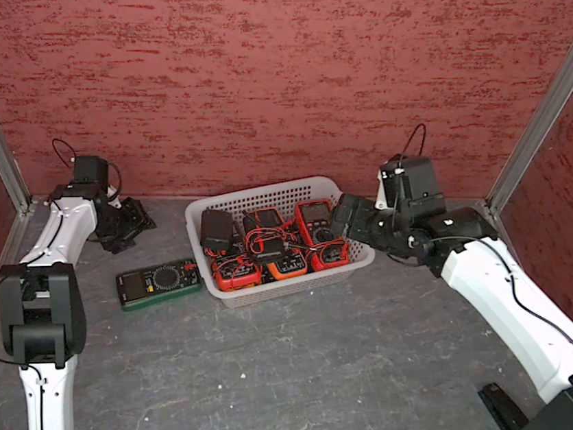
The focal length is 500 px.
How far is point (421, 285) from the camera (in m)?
1.08
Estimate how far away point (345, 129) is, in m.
1.11
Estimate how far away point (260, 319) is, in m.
1.02
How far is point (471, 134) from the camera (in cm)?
112.7
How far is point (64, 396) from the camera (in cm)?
66.0
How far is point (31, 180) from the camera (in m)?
1.23
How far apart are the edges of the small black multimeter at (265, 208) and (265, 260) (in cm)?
12.6
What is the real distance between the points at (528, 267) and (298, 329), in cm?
58.3
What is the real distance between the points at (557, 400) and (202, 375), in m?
0.62
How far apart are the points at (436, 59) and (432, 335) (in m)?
0.55
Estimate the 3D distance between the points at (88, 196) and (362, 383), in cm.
59.7
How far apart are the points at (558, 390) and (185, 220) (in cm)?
74.5
